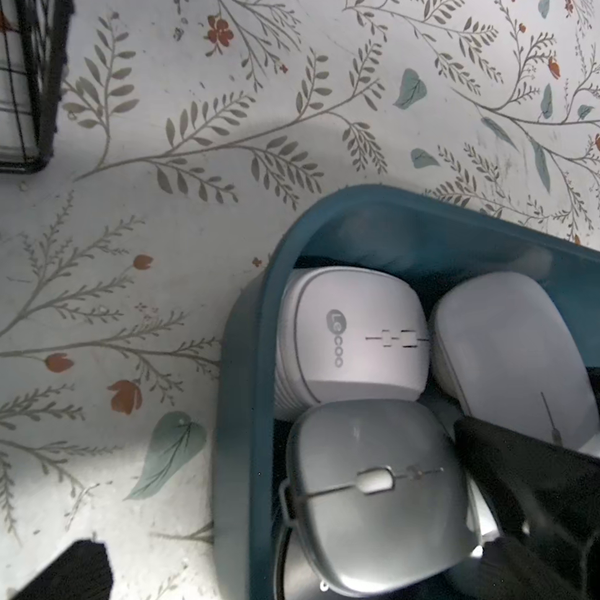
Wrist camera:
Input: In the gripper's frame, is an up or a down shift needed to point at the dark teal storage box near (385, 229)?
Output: up
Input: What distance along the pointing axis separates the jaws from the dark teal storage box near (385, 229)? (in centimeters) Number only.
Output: 8.9
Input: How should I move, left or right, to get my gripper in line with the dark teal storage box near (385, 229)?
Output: right
